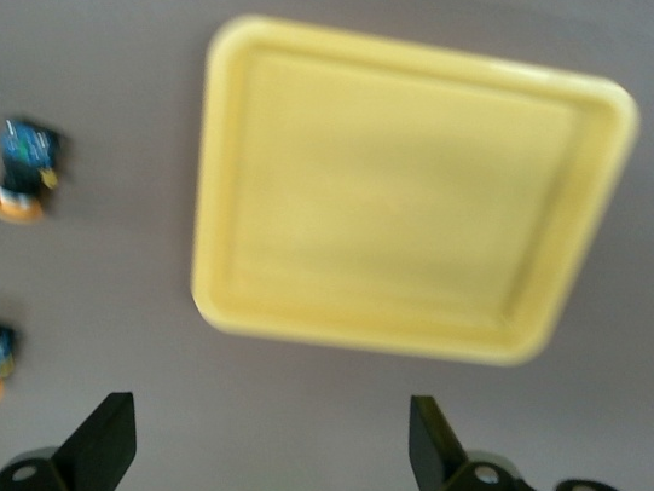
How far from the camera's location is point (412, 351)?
1.593 ft

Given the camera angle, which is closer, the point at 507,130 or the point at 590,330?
the point at 507,130

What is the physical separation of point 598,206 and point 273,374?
34.4cm

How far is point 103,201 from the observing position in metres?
0.404

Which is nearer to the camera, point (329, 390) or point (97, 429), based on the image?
point (97, 429)

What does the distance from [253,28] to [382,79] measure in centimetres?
10.9

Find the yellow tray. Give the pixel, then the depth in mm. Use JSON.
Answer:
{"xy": [415, 186], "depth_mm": 412}

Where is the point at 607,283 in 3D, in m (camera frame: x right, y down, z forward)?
(0.273, 0.037, 0.464)

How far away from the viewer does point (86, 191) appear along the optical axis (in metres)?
0.400

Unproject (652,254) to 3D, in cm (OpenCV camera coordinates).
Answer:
(30.9, 0.8, 45.3)

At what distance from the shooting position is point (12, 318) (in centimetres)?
44.9

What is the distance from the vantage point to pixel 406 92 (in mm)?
379

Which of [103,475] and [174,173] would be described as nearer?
[103,475]

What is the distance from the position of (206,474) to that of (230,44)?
1.548 feet

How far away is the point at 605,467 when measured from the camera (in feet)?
1.869

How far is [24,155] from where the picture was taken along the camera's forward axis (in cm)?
35.8

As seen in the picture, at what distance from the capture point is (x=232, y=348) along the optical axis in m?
0.475

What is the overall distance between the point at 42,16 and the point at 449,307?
0.429 metres
